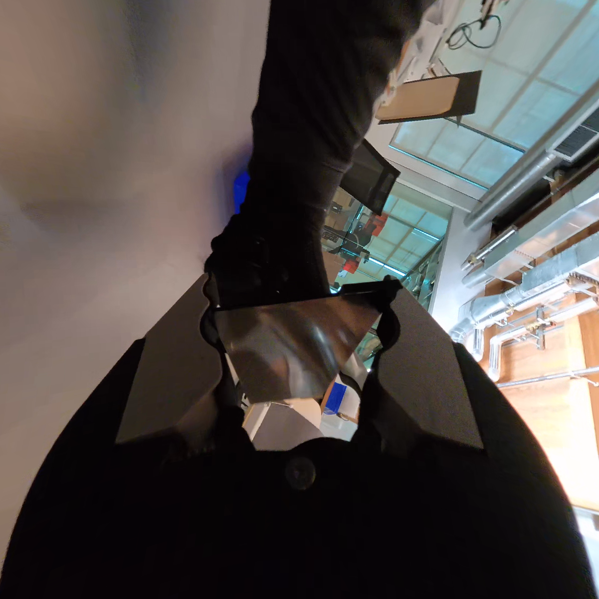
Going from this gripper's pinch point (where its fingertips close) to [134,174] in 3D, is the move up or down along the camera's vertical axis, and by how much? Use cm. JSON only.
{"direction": "up", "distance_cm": 8.5}

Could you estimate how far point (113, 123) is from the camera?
0.169m

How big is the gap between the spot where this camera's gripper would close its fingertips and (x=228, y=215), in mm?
271

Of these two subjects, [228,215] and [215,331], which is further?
[228,215]

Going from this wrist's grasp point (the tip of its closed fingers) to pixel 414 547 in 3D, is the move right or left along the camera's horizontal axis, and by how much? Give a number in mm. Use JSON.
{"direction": "right", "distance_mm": 18}

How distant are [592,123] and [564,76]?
3.252 feet

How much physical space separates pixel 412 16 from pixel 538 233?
12.596 ft

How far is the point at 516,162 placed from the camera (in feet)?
13.775

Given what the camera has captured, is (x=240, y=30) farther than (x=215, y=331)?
Yes

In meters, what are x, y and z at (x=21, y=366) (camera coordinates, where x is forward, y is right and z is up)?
(0.186, -0.206, -0.050)

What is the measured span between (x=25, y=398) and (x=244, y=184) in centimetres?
31.2

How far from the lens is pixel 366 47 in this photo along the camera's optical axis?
0.506ft

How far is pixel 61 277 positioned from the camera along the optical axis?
0.184 m

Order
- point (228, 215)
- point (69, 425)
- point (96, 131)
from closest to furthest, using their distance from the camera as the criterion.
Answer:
point (69, 425) → point (96, 131) → point (228, 215)

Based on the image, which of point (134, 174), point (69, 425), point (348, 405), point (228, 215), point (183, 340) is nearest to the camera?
point (69, 425)

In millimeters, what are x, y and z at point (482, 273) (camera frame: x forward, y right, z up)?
(3644, 2649, 382)

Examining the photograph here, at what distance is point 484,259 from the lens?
3688 millimetres

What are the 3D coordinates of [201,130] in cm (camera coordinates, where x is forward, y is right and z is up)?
(24.7, -9.6, 16.6)

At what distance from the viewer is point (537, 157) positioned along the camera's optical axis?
11.397 ft

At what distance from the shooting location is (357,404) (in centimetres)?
179.6

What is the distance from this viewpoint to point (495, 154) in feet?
13.934

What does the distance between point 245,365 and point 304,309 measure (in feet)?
0.148

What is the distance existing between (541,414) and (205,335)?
3.787 meters

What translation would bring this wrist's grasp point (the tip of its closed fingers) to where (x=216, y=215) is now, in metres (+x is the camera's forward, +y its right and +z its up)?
(0.193, -0.114, 0.101)

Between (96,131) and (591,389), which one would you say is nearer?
(96,131)

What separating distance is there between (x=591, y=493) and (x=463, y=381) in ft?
9.348

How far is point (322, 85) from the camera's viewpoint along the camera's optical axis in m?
0.165
